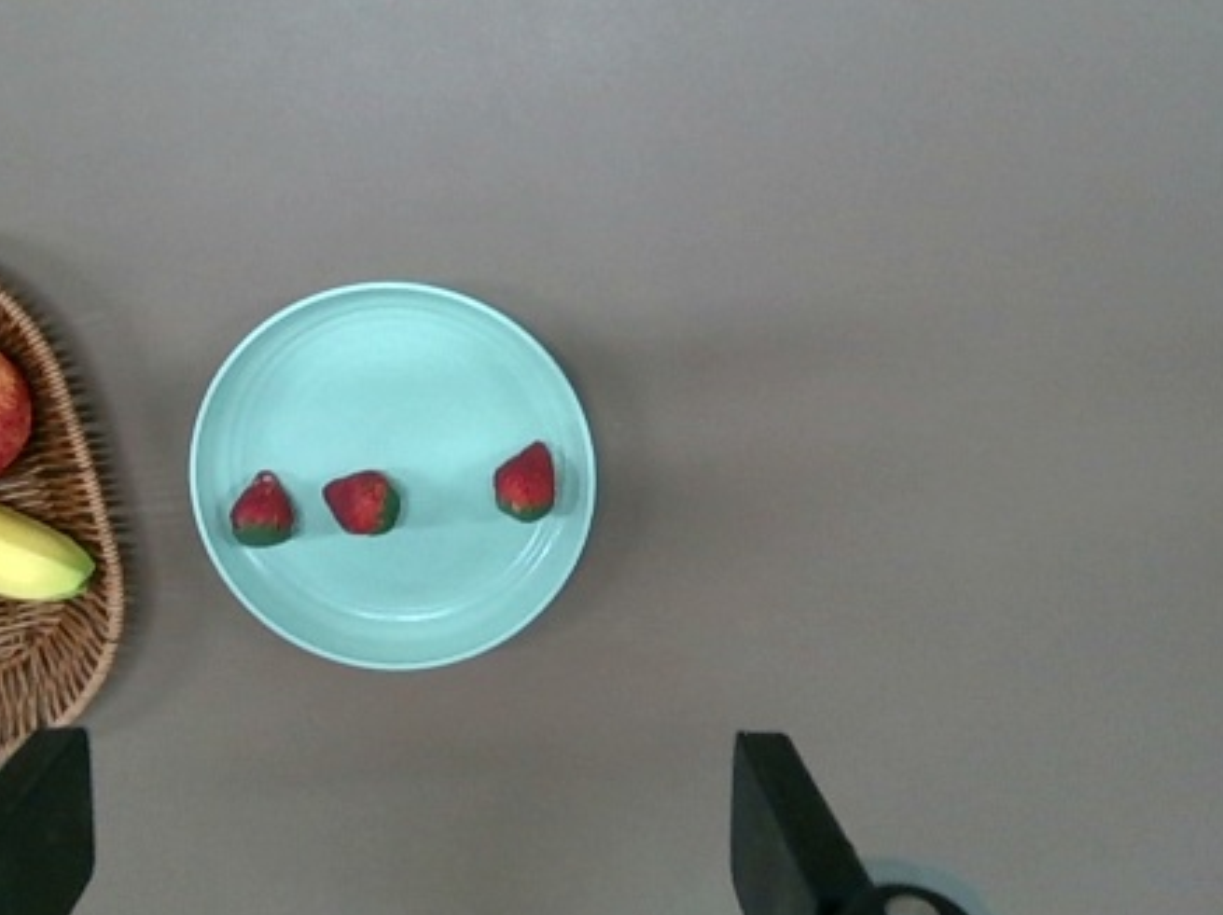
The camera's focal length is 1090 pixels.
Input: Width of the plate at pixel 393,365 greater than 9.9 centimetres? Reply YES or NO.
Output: YES
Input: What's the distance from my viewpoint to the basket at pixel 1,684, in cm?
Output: roughly 57 centimetres
